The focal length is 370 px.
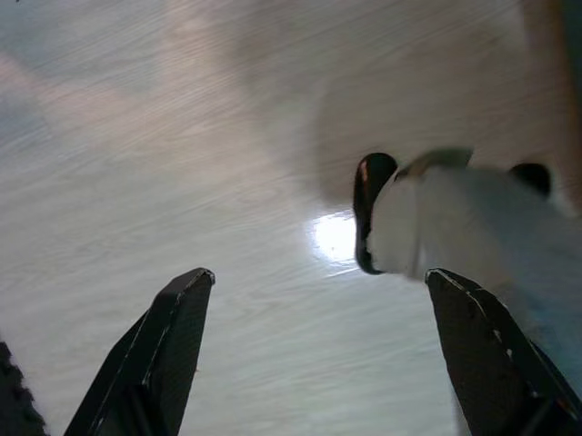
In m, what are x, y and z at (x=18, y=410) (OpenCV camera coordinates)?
(-0.578, 0.412, 0.783)

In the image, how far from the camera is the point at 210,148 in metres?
0.596

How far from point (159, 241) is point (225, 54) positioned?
333 mm

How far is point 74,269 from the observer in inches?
27.05

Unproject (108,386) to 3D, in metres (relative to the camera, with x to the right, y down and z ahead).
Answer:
(-0.033, 0.031, 0.066)

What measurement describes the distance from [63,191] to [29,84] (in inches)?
7.07

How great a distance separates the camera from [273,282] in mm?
641

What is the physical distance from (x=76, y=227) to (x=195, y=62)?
0.363m

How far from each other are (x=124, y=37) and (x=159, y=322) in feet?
2.058

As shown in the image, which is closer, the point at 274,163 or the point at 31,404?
the point at 274,163

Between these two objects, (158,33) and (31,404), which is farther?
(31,404)

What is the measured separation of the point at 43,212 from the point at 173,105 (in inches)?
12.49

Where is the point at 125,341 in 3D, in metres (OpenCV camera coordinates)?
(-0.034, 0.026, 0.074)

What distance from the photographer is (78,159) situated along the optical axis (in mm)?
628

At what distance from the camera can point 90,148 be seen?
61.9 centimetres

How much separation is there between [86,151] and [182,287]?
63.1 cm

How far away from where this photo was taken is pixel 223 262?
65.9cm

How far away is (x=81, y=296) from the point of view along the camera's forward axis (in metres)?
0.702

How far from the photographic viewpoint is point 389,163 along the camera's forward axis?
56.5 centimetres

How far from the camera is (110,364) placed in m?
0.070
